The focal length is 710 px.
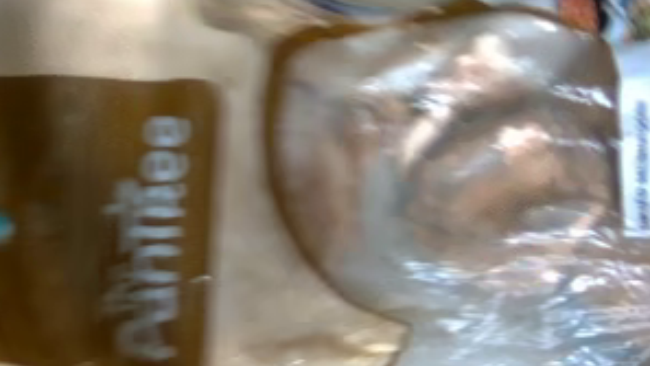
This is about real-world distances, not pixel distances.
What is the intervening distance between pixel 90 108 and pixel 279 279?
0.186ft

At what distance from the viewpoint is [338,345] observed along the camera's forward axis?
16.3cm

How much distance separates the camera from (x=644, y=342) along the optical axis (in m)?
0.180

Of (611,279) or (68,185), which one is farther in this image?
(611,279)

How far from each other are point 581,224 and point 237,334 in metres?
0.088

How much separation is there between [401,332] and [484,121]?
0.056 metres

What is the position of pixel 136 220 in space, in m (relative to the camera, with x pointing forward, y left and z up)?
(0.155, 0.042, -0.008)

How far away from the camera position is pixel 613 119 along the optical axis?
0.590ft

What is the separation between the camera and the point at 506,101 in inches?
7.18

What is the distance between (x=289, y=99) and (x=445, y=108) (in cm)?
4.2

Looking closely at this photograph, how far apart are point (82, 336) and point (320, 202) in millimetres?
63

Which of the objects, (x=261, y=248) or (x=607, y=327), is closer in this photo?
(x=261, y=248)

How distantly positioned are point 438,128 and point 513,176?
0.86 inches

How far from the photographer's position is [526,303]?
0.178 m

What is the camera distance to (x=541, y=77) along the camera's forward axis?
0.599 ft

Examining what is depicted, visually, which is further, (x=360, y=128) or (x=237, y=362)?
(x=360, y=128)

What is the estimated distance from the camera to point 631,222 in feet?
0.583

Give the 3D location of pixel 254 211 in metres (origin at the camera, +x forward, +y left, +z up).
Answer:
(0.157, 0.016, -0.006)

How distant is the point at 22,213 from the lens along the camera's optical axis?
15.9cm

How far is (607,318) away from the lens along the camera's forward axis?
179 mm

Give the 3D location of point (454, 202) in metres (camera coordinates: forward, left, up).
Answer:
(0.181, -0.032, -0.005)
